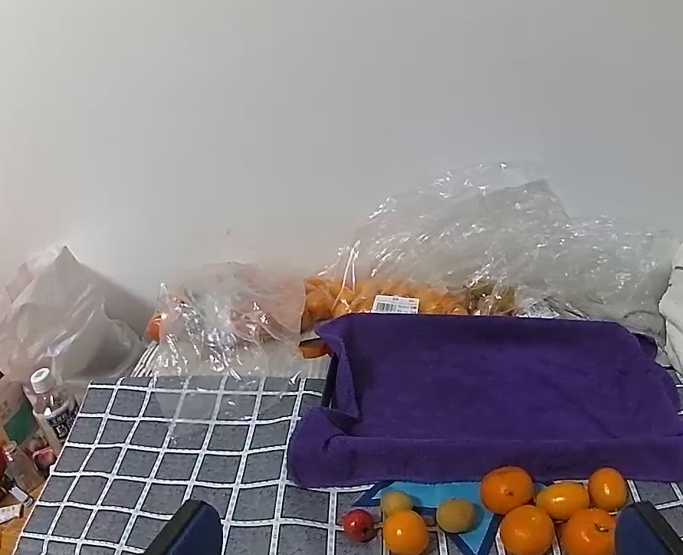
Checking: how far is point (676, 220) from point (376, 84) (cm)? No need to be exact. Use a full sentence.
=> The estimated distance from point (376, 84) to point (676, 220) is 49 centimetres.
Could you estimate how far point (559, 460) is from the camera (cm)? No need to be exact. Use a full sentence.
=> Point (559, 460) has a depth from the camera of 33 centimetres.
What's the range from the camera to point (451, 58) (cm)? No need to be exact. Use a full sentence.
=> From the lens, point (451, 58) is about 56 centimetres away.
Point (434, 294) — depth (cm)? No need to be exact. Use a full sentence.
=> Measured from the camera, point (434, 294) is 58 centimetres away.
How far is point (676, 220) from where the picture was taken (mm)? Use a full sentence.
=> The camera sees point (676, 220) at a depth of 593 millimetres.
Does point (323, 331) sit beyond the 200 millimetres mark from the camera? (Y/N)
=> Y
